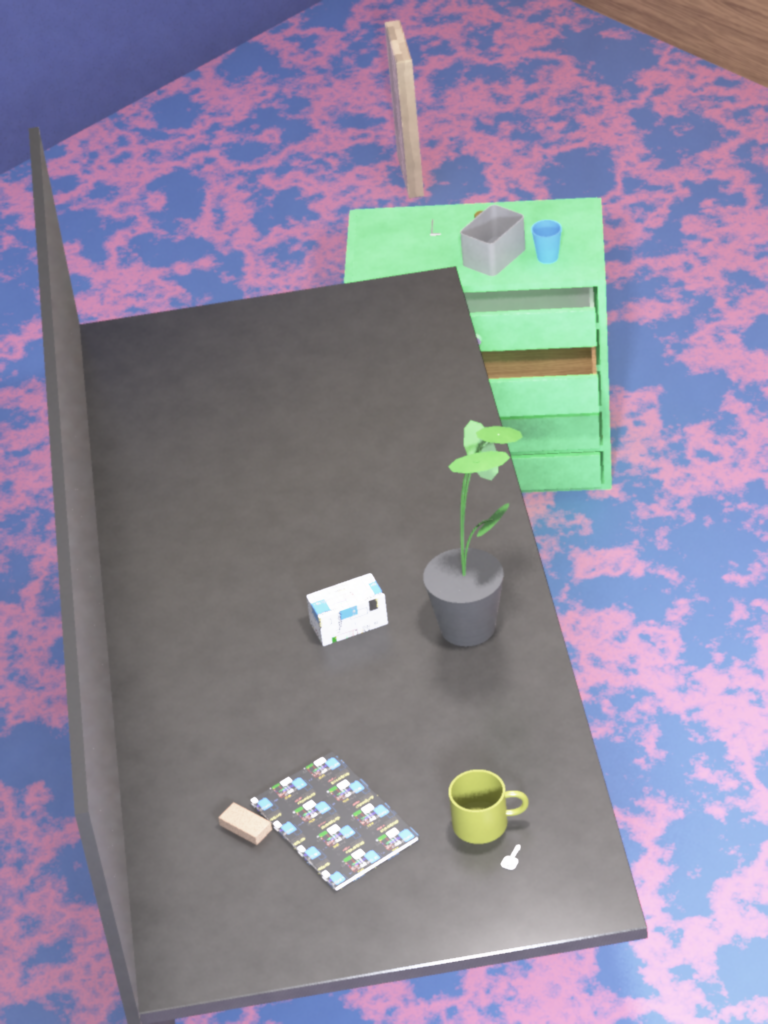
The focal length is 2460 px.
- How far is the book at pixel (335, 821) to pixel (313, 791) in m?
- 0.08 meters
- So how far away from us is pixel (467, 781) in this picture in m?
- 4.02 meters
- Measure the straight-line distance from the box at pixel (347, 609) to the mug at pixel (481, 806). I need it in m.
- 0.48 meters
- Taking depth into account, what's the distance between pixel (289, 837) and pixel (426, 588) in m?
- 0.53 meters
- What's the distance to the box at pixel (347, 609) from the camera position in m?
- 4.34 meters
